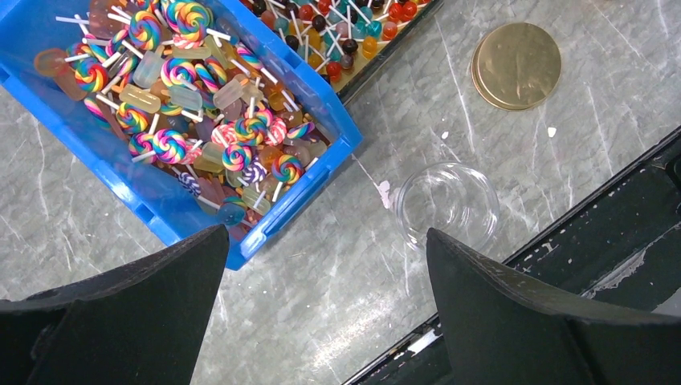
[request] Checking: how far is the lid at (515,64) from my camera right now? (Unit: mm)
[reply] 332 mm
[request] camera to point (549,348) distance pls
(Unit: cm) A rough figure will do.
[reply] 6 cm
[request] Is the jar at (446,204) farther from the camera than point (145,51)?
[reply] yes
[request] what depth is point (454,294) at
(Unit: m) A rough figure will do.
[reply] 0.11 m
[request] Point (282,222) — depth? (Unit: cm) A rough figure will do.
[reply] 30 cm
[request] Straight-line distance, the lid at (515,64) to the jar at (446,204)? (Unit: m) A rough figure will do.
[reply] 0.15 m
